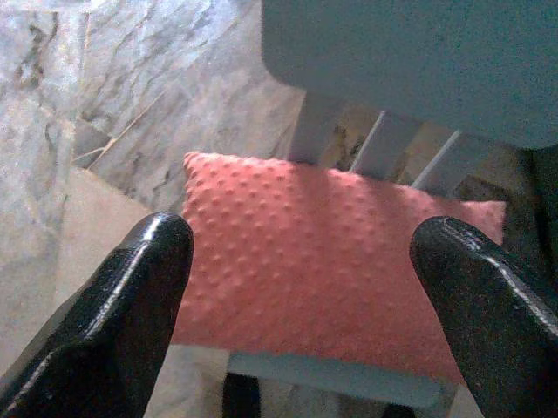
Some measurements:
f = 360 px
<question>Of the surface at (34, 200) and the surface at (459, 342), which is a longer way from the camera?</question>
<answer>surface at (34, 200)</answer>
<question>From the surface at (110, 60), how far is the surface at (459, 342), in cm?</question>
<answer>101.7</answer>
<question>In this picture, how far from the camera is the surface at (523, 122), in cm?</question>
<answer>36.0</answer>
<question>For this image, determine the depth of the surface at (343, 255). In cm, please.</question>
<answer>39.1</answer>
